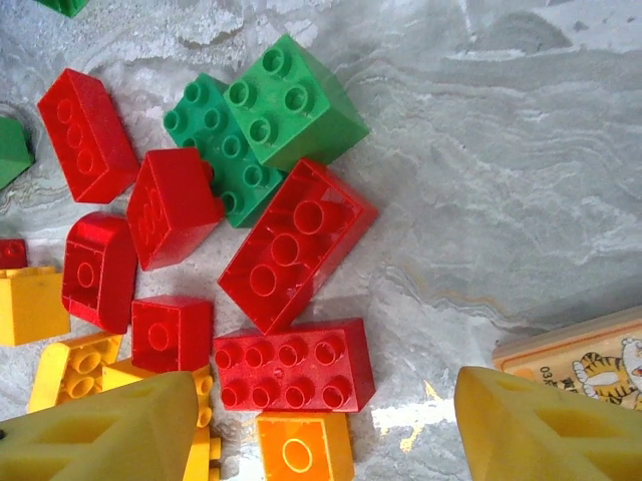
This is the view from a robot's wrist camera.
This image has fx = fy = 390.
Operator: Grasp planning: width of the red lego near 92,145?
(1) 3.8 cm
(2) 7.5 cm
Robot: (1) 3.8 cm
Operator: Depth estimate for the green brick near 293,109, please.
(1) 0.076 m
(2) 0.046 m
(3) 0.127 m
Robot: (3) 0.127 m
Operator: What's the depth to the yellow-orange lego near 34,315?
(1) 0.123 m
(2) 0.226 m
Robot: (2) 0.226 m
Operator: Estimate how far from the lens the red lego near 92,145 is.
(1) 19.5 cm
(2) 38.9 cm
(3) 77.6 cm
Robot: (1) 19.5 cm
